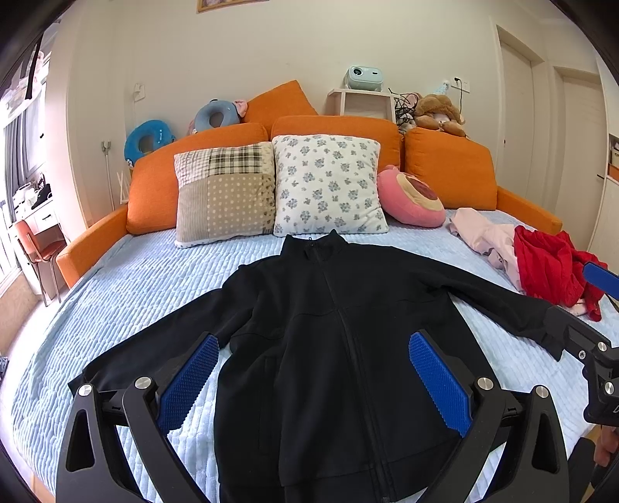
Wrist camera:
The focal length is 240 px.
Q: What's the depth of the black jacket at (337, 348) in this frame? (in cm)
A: 36.5 cm
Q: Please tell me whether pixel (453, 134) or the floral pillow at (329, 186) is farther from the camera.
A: Pixel (453, 134)
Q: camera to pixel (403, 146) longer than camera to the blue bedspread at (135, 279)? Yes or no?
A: Yes
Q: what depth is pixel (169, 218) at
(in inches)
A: 35.0 in
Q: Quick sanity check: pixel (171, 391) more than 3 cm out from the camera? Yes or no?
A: Yes
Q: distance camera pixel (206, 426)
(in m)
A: 0.276 m
